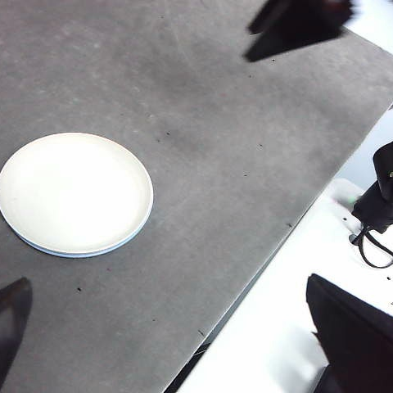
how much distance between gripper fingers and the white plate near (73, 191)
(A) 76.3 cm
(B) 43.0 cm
B

